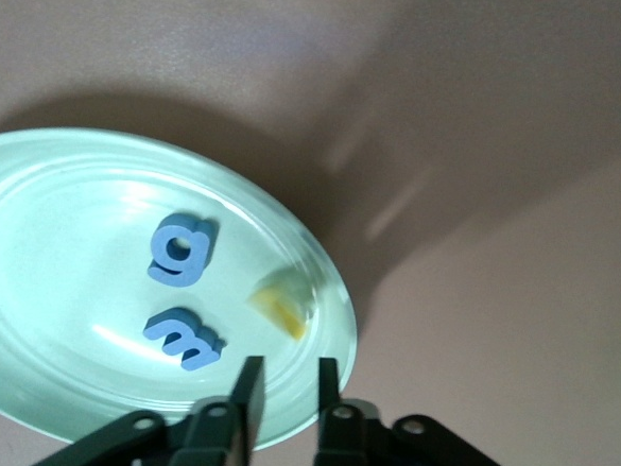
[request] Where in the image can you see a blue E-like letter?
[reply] x=184, y=339
